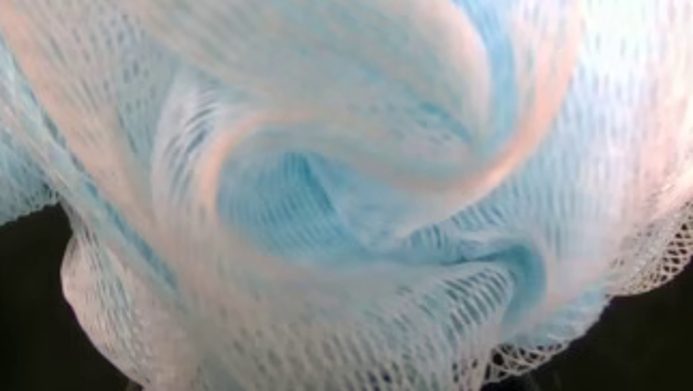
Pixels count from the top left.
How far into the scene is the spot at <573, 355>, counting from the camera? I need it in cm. 28.3 cm
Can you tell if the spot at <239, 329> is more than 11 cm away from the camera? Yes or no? No
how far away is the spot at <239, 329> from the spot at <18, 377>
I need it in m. 0.172 m
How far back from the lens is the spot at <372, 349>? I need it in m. 0.069 m
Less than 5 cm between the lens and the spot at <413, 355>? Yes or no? No
